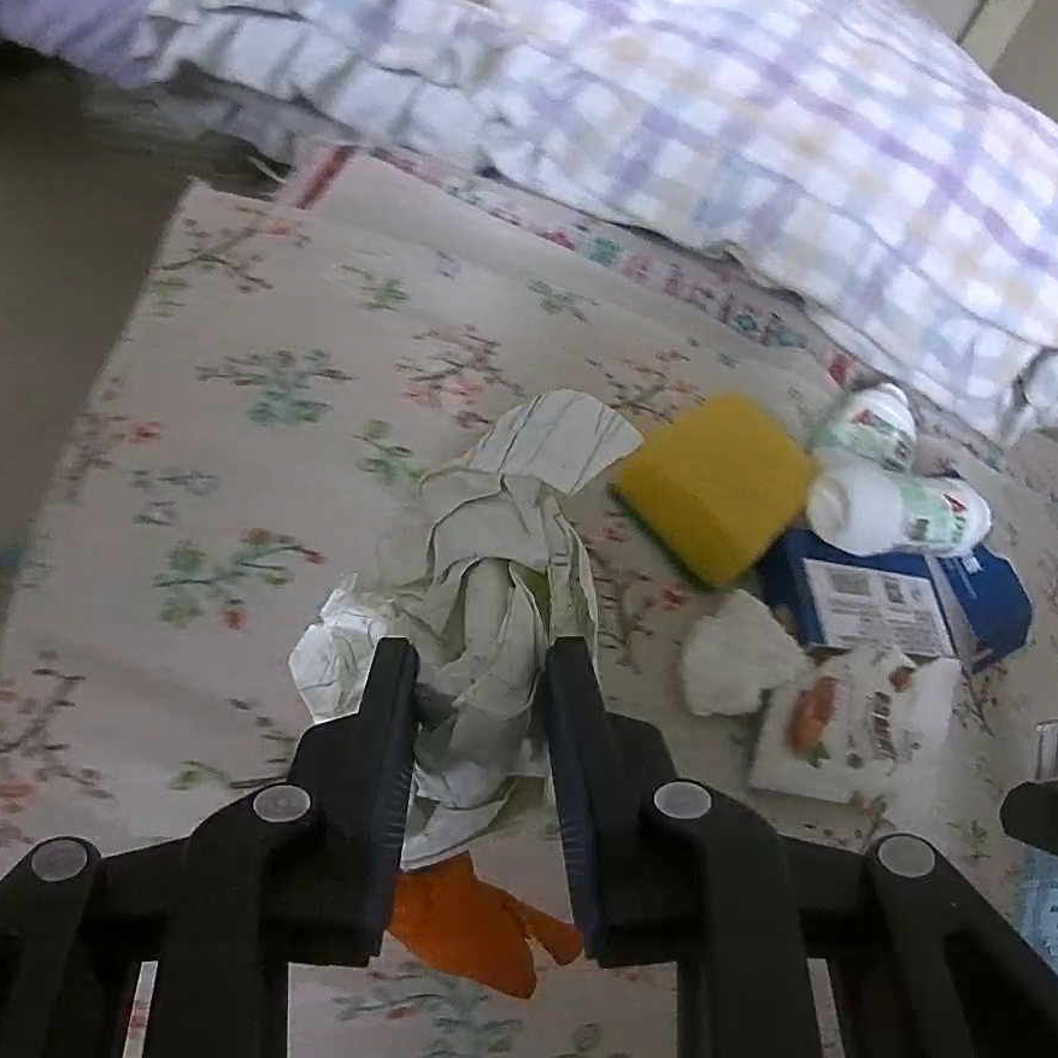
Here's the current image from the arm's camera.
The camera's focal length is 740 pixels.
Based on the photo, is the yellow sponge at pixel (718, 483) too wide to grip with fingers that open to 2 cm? yes
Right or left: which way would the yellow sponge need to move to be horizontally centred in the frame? left
